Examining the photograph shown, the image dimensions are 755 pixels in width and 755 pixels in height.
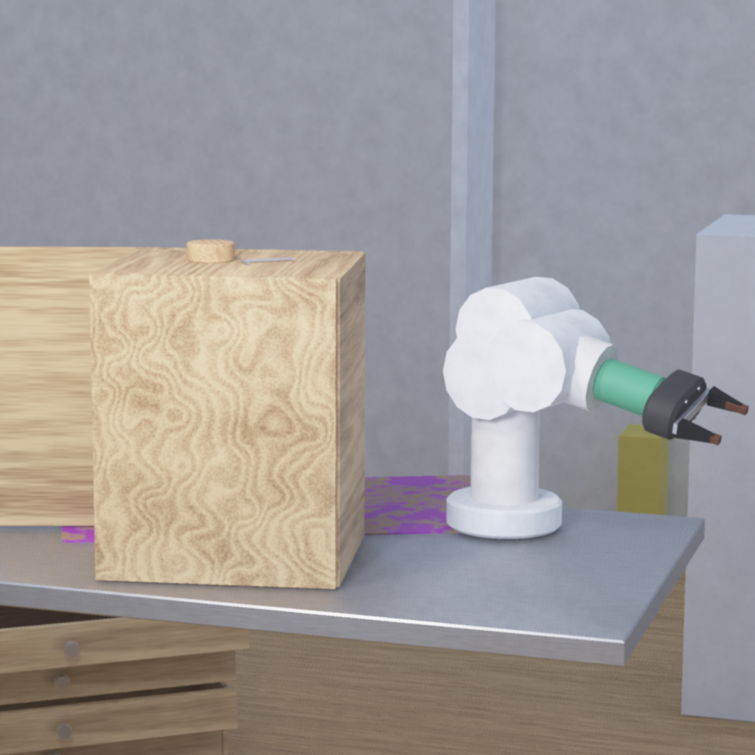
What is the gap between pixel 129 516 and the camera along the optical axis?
7.806ft

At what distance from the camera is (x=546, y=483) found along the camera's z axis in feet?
19.423

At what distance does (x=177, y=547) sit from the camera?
7.806 ft

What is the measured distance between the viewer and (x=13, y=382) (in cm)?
259.0

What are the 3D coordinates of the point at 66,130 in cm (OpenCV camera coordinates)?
(-93.0, -73.8, 641.8)

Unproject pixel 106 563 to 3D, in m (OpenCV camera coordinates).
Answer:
(-0.302, 0.207, 2.392)

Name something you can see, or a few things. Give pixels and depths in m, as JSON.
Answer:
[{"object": "cylinder", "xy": [211, 251], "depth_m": 2.428}]

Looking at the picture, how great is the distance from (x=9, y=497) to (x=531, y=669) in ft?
7.385

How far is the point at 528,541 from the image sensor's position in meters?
2.577

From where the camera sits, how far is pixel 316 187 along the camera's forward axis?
19.953 ft

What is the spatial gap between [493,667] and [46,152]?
2535mm

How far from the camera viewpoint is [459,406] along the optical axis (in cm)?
258.8

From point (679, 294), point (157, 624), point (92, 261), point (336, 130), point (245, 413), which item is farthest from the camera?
point (336, 130)

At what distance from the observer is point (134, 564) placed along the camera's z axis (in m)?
2.389

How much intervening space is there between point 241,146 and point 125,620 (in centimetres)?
260.6

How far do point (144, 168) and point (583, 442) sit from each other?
1549 mm

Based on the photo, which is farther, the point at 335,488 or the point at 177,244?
the point at 177,244

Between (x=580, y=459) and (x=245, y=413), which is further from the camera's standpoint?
(x=580, y=459)
